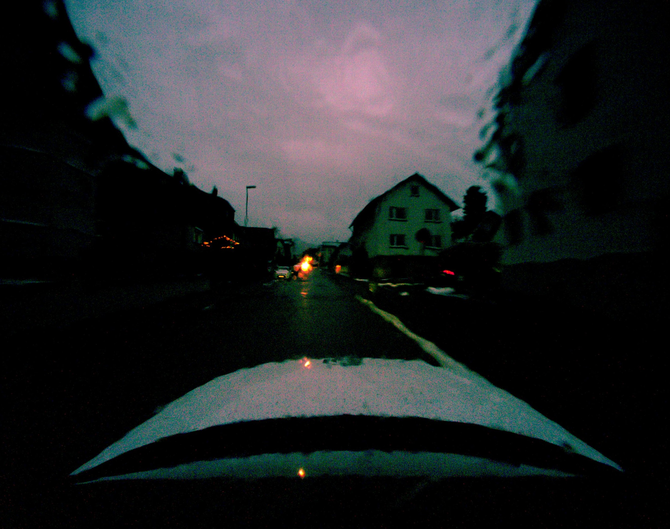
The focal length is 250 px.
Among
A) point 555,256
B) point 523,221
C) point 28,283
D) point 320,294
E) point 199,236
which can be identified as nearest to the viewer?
point 28,283

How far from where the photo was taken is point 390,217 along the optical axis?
27.0 metres

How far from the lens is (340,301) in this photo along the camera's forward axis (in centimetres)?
1115

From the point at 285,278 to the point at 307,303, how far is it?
16.8 meters

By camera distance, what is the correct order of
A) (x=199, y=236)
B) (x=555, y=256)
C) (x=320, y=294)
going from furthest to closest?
(x=199, y=236)
(x=320, y=294)
(x=555, y=256)

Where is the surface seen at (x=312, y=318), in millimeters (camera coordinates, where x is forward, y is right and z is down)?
(7673, -835, 1668)

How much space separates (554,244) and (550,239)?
0.84 feet

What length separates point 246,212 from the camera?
20.8 m

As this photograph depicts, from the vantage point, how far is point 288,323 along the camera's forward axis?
6938 mm

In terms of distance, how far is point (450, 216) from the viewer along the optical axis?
92.2 ft

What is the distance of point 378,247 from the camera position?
26.6m

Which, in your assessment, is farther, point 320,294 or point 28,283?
point 320,294

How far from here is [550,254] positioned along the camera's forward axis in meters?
7.42

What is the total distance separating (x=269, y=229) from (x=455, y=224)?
1211 inches

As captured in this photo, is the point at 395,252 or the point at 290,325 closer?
the point at 290,325

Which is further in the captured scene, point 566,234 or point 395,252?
point 395,252

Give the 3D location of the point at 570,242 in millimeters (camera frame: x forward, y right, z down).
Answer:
(6445, 5946, -508)

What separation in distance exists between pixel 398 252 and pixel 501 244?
15.3 meters

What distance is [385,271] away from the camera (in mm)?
26462

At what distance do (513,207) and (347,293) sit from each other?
28.8ft

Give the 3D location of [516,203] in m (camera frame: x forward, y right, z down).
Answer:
(9.84, 6.95, -2.30)

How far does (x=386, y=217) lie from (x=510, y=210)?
16.7 meters

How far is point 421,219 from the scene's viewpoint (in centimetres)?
2764
